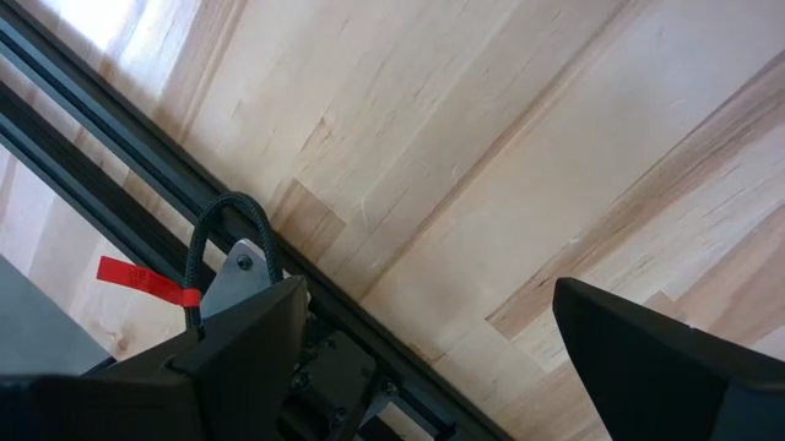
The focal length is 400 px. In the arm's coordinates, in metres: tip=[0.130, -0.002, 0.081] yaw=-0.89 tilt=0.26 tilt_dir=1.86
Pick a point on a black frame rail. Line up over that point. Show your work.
Black frame rail: at (439, 409)
Spot straight below the gripper: (462, 216)
Gap right in the picture ≈ -0.008 m
Gap up in the picture ≈ -0.103 m
Picture right, in the arm's axes = (cos(yaw), sin(yaw)) = (cos(-0.89), sin(-0.89)) = (0.629, -0.777)
Picture up, in the arm's axes = (-sin(yaw), cos(yaw)) = (0.777, 0.629)
Move = gap right × picture right + gap up × picture up = -0.008 × (0.629, -0.777) + (-0.103) × (0.777, 0.629) = (-0.085, -0.059) m
Target = tip + move = (0.130, -0.002) + (-0.085, -0.059) = (0.045, -0.061) m
Length of the move = √((-0.085)² + (-0.059)²) = 0.103 m
Lined up before the move (within 0.02 m)? 0.103 ≥ 0.02, so no
